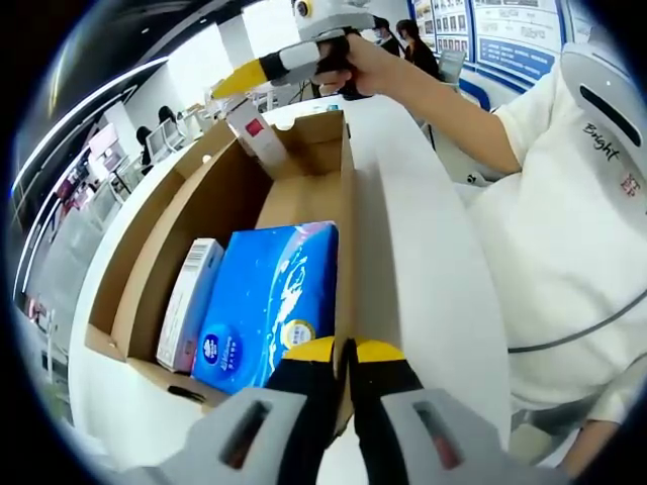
Depth of point 328,305 from the viewer? In mm, please.
=> 130 mm.
Range to point 384,223? In mm, please.
=> 228 mm.
Find the distance between point 275,243 and the camera. In mm, please.
=> 155 mm.
